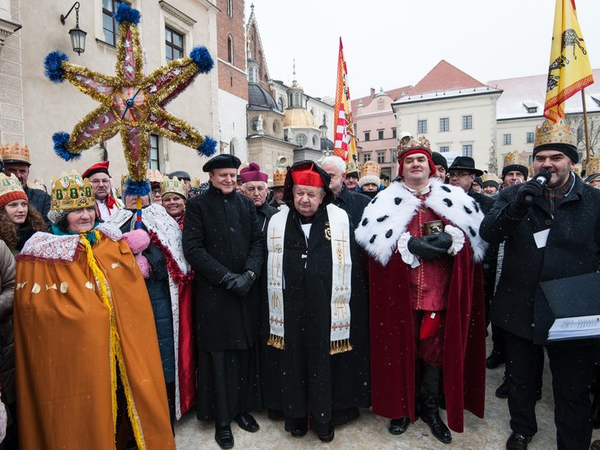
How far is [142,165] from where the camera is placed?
3.00 metres

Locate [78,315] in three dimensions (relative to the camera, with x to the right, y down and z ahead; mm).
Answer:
(-1418, 583, 2406)

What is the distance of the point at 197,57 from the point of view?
9.44 ft

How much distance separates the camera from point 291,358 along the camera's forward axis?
310 centimetres

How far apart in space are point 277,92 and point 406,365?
4976 cm

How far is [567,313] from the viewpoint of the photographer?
2524 mm

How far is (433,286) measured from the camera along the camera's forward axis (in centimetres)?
310

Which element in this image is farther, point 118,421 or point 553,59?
point 553,59

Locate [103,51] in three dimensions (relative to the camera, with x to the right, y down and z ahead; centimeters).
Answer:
(-611, -541, 1166)

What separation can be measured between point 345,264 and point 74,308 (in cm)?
198

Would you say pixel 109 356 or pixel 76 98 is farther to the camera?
pixel 76 98

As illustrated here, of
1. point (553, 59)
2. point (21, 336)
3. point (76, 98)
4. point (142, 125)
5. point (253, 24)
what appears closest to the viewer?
point (21, 336)

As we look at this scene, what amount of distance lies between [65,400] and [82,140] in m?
1.83

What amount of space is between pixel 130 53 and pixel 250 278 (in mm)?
2018

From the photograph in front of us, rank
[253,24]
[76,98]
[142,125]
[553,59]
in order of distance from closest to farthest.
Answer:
[142,125], [553,59], [76,98], [253,24]

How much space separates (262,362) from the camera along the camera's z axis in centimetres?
336

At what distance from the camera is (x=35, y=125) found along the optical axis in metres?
9.84

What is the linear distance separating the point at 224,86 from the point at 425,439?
28309mm

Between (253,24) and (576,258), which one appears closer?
(576,258)

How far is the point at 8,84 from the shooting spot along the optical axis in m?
9.09

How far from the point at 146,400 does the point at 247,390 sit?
1.03 m

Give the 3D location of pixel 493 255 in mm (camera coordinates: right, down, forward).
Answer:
(2175, 344, 4136)

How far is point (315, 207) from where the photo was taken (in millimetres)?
3150
